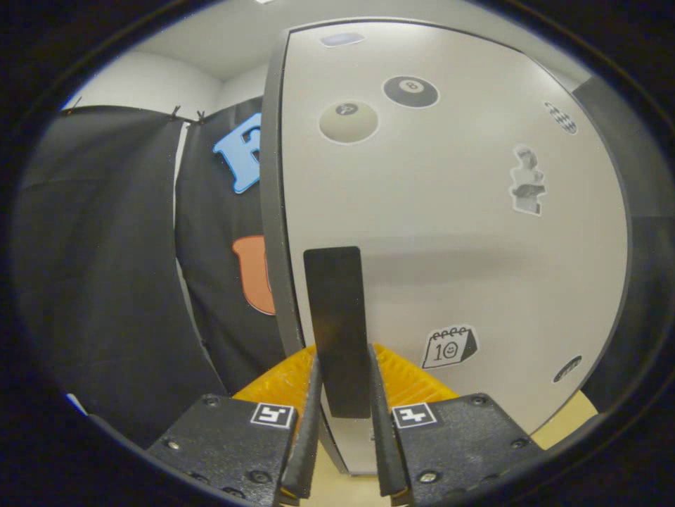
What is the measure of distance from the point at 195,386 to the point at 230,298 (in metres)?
0.597

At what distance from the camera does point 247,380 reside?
2.916ft

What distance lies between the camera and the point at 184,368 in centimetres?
73.6

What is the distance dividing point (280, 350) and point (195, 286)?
1.690 ft

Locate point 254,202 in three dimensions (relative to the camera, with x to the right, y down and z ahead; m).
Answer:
(-0.326, -0.230, 0.831)

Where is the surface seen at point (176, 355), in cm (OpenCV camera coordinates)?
(-73.9, 53.1, 72.6)

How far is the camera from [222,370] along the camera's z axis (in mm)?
909

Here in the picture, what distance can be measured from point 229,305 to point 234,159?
72.6 cm

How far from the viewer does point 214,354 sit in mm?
904

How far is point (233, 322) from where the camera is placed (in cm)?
87.6

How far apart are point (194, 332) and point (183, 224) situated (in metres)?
0.588

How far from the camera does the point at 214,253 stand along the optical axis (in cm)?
86.9

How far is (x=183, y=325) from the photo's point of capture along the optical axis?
0.809m

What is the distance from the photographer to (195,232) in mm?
874

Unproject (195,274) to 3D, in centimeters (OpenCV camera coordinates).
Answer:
(-64.9, 11.0, 88.6)

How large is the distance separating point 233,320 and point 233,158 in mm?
806

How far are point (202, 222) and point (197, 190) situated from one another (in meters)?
0.181

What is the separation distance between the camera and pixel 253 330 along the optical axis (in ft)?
2.831
